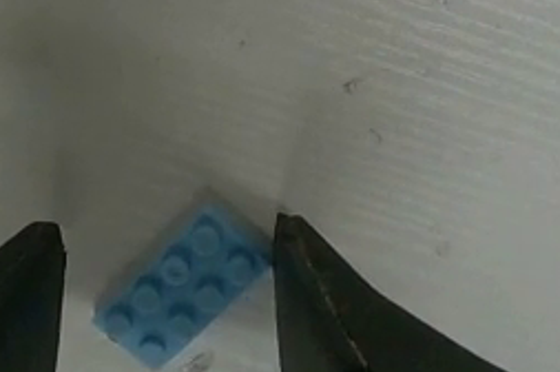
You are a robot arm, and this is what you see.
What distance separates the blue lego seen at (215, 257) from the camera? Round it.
about 6 in
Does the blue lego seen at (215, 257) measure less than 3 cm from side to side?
yes
